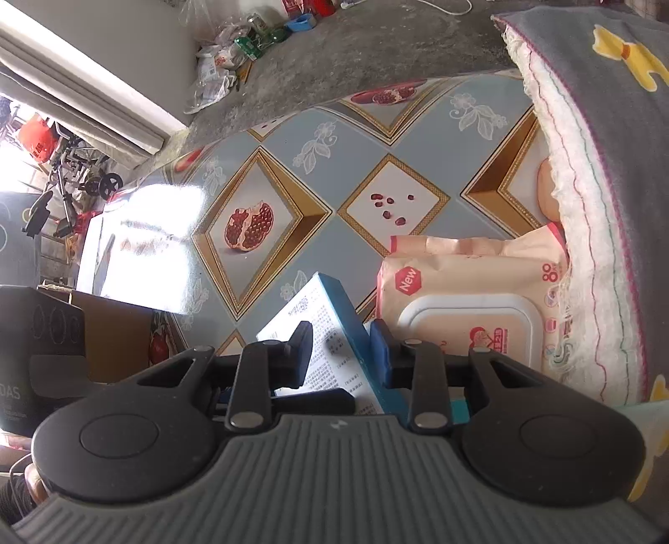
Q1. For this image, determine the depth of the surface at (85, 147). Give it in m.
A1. about 1.461 metres

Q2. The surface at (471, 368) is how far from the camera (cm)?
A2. about 8.1 centimetres

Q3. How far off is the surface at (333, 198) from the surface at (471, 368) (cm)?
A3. about 20.9 centimetres

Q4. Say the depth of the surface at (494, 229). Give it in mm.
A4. about 199 millimetres

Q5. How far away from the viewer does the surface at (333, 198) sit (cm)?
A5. about 26.7 centimetres

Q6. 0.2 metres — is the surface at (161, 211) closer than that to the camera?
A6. nope

